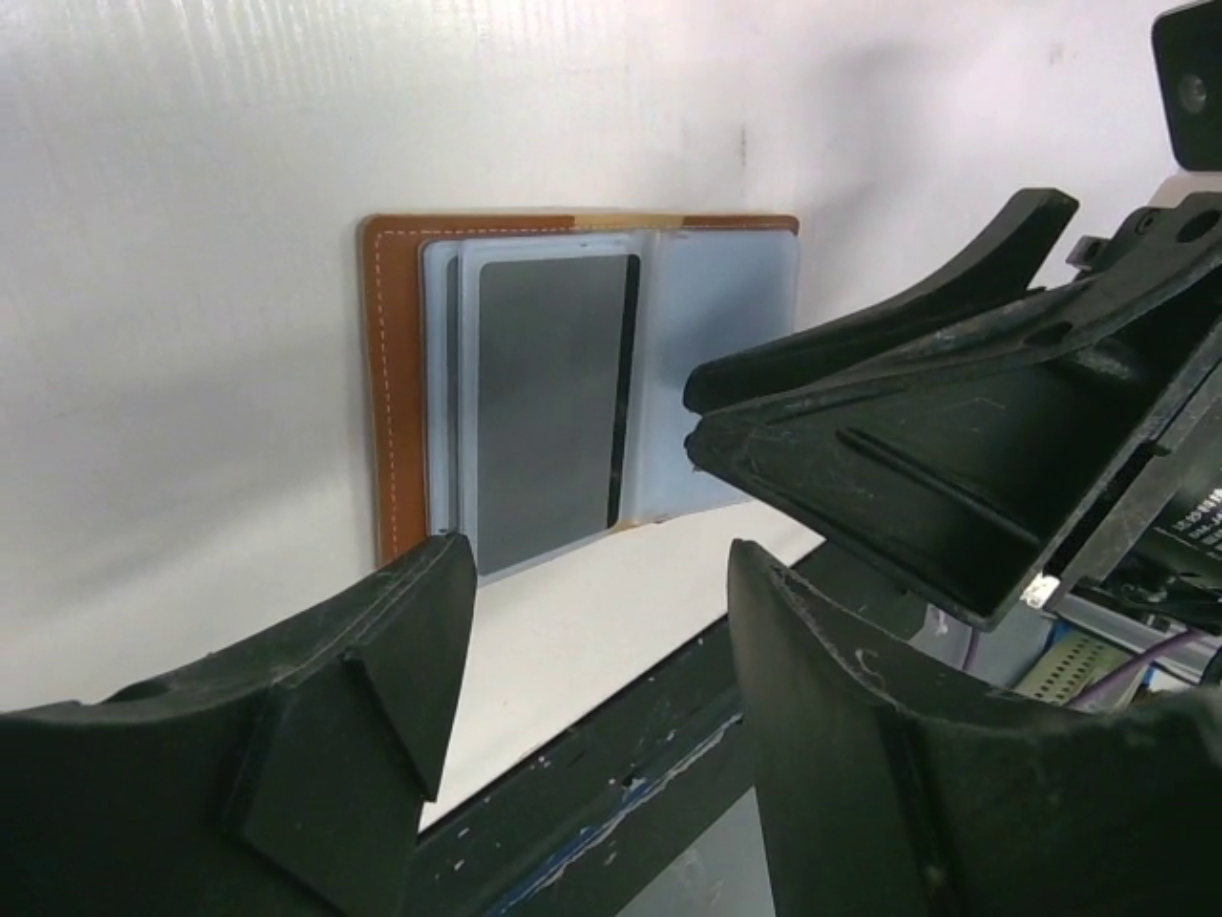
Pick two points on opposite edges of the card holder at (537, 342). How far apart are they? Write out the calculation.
Actual span ≈ 9.8 cm
Opposite edges: (579, 218), (583, 542)
Span in the image = √((583 - 579)² + (542 - 218)²) = 324 px
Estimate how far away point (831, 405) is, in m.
0.176
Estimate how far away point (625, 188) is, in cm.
20.9
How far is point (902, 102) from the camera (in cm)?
28.4
